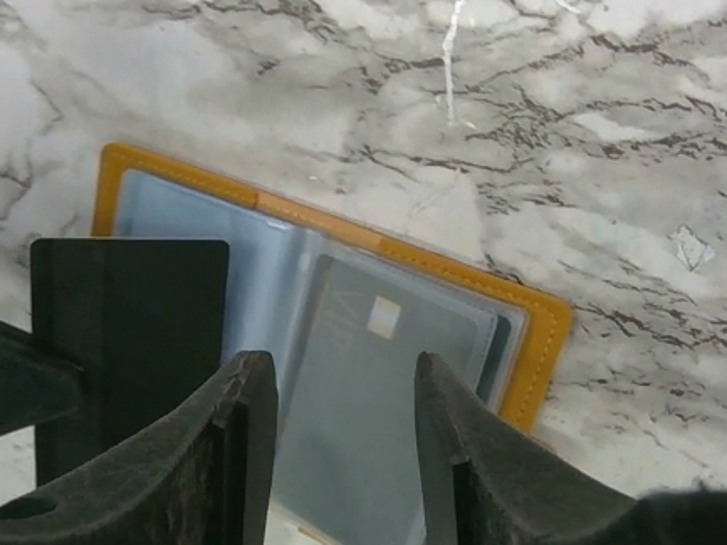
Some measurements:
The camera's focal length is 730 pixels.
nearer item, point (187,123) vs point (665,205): Point (665,205).
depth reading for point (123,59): 0.24 meters.
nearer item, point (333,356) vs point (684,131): Point (684,131).
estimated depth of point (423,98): 0.21 meters.
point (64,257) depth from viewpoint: 0.20 meters.
